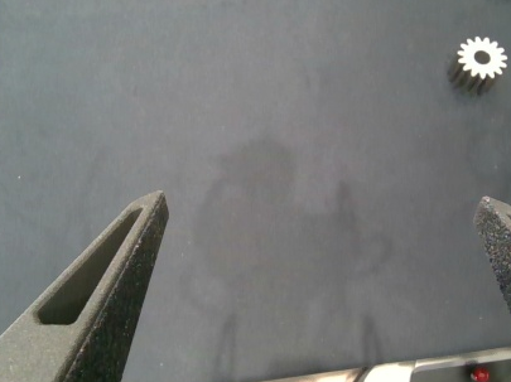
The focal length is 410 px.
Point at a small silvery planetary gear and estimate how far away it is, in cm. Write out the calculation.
Pixel: (480, 63)
Opposite edges: (467, 89), (490, 42)
Apparent size = sqrt((490 - 467)^2 + (89 - 42)^2) = 52 px
Actual size: about 4.3 cm
Distance = focal length * actual size / apparent size = 410 * 4.3 / 52 = 33.9 cm
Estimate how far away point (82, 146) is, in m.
0.357
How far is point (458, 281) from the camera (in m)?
0.326
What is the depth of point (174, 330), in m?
0.315
